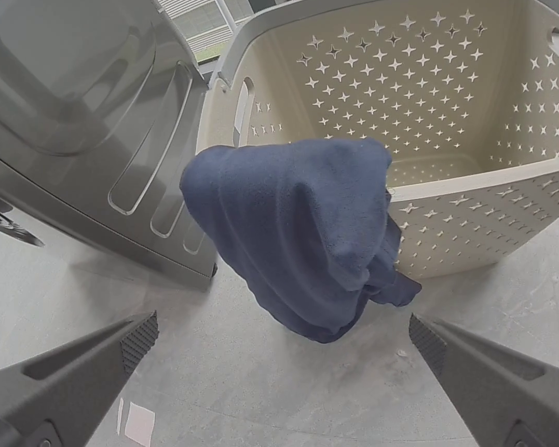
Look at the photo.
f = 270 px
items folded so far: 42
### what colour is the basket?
the basket is beige.

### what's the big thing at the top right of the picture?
a plastic laundry basket

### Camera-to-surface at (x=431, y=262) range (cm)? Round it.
32 centimetres

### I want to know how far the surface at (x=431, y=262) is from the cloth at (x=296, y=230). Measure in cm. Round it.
26 centimetres

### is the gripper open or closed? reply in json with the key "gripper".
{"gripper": "open"}

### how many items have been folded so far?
42 items have been folded so far.

